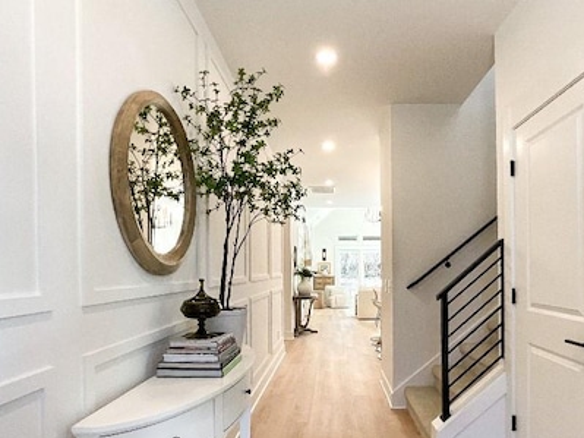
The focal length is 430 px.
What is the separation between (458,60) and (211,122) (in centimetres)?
192

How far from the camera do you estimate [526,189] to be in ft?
7.30

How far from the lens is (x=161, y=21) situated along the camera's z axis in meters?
2.04

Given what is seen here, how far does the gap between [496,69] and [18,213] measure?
2.65 metres

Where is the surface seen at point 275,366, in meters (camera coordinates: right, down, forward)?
(-0.17, 1.73, 4.84)

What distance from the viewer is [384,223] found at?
4144 mm

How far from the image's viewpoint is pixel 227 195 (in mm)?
2178

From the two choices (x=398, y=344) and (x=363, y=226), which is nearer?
(x=398, y=344)

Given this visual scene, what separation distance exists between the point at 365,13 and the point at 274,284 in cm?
330

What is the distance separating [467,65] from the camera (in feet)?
10.2

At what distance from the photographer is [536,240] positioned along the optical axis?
2.08 meters

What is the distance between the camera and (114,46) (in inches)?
63.0

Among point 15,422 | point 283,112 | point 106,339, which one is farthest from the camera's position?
point 283,112

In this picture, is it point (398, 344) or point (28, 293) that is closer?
point (28, 293)

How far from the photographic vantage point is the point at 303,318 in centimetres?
857

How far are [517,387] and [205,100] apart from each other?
90.1 inches

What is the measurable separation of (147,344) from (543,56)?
224 centimetres

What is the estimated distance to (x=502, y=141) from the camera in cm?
250

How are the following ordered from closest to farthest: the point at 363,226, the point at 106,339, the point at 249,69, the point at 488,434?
the point at 106,339, the point at 488,434, the point at 249,69, the point at 363,226

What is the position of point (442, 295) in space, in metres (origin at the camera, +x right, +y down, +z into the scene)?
(0.89, 0.45, 2.41)

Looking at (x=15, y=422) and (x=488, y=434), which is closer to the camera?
(x=15, y=422)

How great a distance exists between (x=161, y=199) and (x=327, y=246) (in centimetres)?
1204

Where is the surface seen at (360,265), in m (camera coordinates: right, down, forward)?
(2.28, 1.56, 13.63)
